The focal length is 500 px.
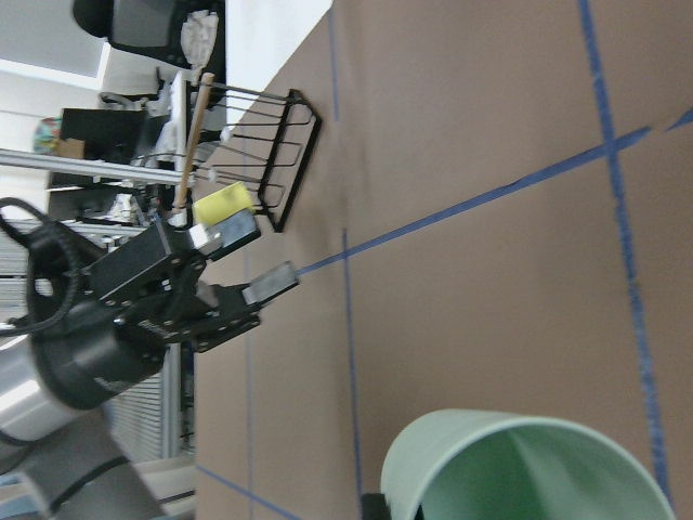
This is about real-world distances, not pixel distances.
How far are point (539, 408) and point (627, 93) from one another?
268 mm

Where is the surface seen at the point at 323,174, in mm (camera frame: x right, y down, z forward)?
(-39, -132, 790)

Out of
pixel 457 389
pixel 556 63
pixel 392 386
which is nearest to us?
pixel 556 63

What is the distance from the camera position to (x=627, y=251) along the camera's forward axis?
378 millimetres

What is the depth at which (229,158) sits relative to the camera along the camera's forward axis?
1.19 meters

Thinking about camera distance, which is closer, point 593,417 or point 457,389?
point 593,417

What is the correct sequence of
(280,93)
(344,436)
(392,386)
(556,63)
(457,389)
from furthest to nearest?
(280,93) → (344,436) → (392,386) → (457,389) → (556,63)

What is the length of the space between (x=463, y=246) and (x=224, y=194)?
44.5 cm

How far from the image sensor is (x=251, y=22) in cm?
142.0

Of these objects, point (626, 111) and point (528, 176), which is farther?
point (528, 176)

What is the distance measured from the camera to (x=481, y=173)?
19.91 inches

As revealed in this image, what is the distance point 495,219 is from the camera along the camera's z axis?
48.9 centimetres

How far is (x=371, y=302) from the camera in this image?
66.3cm

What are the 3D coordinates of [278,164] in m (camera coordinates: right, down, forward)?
(-0.129, -0.176, 0.934)

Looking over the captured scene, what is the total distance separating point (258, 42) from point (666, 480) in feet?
4.42

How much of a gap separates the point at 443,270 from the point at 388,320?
118 mm

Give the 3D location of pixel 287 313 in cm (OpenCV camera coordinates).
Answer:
(-10.7, 9.7, 88.3)

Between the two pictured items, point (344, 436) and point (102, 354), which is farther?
point (344, 436)

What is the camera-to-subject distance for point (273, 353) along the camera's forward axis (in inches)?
36.48

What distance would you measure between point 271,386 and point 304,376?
5.54 inches

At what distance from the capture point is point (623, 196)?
38.2 centimetres

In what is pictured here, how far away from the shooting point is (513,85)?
47.5cm

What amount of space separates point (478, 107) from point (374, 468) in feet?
1.50
